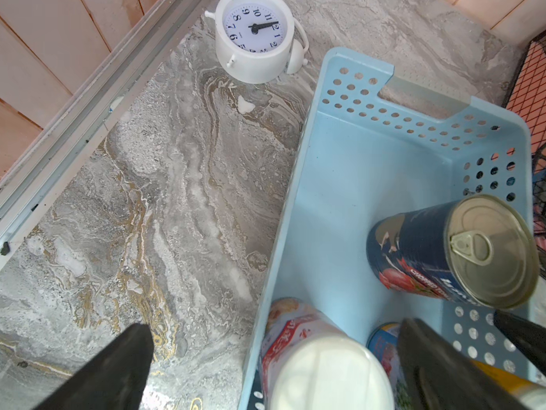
Prompt: Give the horizontal offset in the image from the fingertips to the basket @ (384, 160). Roughly is fine. Don't use digits.
Response: Five inches right.

Prompt: Tell me the sideways distance I'd have to cover to line up with the can @ (455, 251). Roughly is fine. Don't use digits.
Response: Five inches right.

Prompt: What distance is the white alarm clock from the camera at? Roughly is fine. Don't use digits.
Response: Eleven inches.

Prompt: Is the white alarm clock on the left or right of the gripper as seen in the photo?
Response: Left.

Prompt: Measured only along the gripper's pointing direction, how far away from the fingertips is the can @ (455, 251)? Roughly is fine. Don't use digits.
Response: Three inches.

